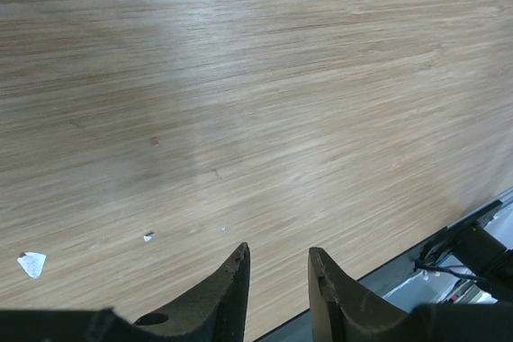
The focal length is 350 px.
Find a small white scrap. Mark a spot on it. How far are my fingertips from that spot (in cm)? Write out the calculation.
Where the fingertips would meet: pixel (280, 249), depth ≈ 14.9 cm
Small white scrap: pixel (32, 262), depth ≈ 14.4 cm
Ahead = object depth − fingertip depth = 14.4 − 14.9 = -0.5 cm
Right of the fingertips ≈ -10.2 cm
Down from the fingertips ≈ 0.5 cm
Straight-line distance = √(ahead² + right² + down²) = √((-0.5)² + (-10.2)² + 0.5²) = 10.2 cm
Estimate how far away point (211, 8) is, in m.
0.119
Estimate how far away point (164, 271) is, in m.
0.198
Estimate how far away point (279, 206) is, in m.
0.223
